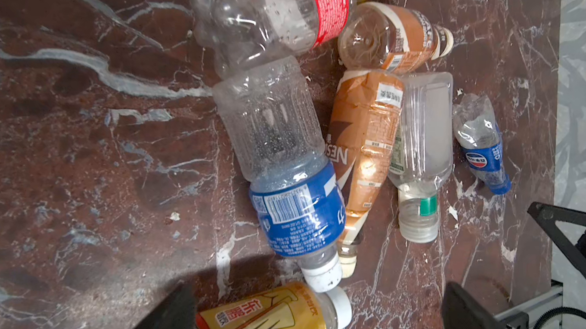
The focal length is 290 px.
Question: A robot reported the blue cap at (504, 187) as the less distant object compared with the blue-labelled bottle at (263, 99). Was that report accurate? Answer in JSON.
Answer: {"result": "no"}

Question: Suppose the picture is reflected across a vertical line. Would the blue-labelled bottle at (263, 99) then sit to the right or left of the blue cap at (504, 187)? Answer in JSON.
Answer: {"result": "right"}

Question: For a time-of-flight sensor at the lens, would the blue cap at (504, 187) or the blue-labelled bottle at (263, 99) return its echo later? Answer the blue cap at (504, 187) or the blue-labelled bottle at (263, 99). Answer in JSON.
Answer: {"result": "the blue cap"}

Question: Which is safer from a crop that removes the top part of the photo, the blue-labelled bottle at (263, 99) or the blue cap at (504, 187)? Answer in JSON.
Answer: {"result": "the blue cap"}

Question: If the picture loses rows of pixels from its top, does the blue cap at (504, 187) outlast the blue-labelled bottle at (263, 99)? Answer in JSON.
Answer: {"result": "yes"}

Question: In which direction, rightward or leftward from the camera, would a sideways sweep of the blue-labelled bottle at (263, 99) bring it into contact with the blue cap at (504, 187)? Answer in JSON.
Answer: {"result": "rightward"}

